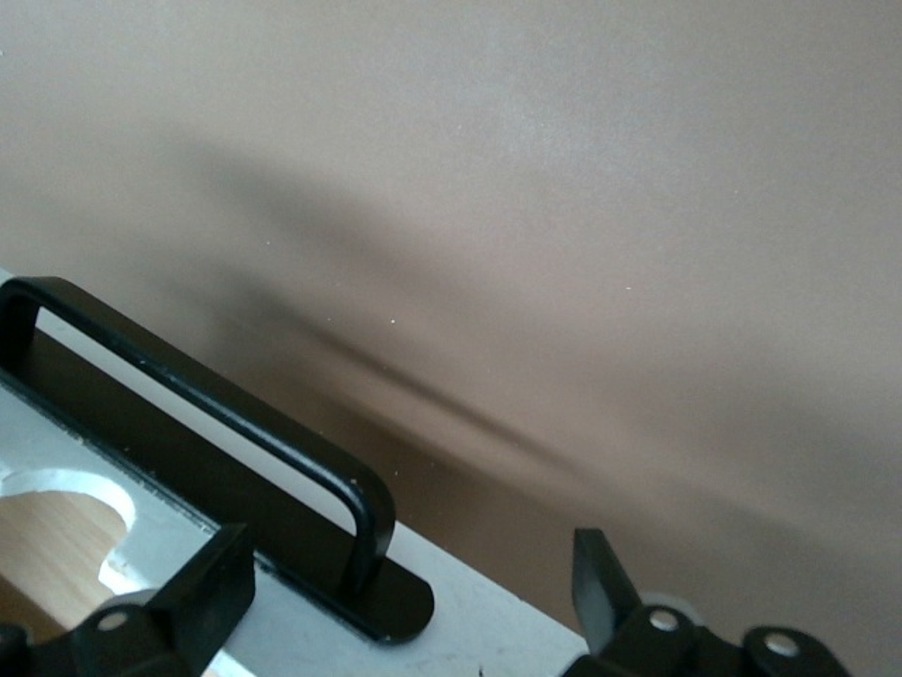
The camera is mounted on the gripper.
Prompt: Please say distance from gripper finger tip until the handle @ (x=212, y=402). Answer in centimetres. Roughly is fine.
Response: Close to 7 cm.

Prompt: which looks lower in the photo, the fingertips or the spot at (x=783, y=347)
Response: In the photo, the fingertips appear lower than the spot at (x=783, y=347).

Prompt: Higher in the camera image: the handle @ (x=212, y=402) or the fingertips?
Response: In the camera image, the handle @ (x=212, y=402) appears higher than the fingertips.

